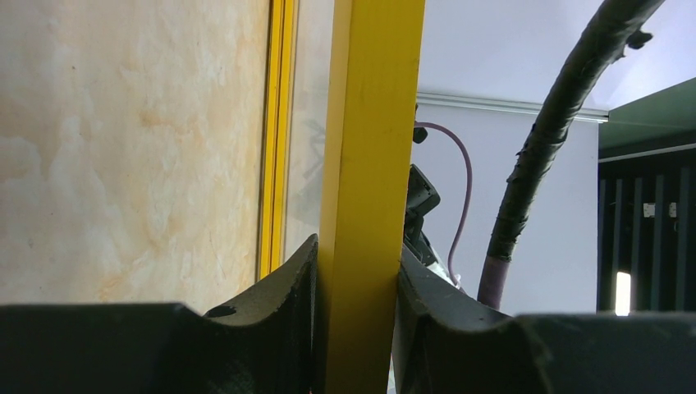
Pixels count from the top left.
point (482, 166) z distance from camera = 110.2 cm
point (556, 203) z distance from camera = 108.9 cm
point (320, 313) z distance from camera = 10.5 cm
point (97, 280) z distance from camera = 12.9 cm
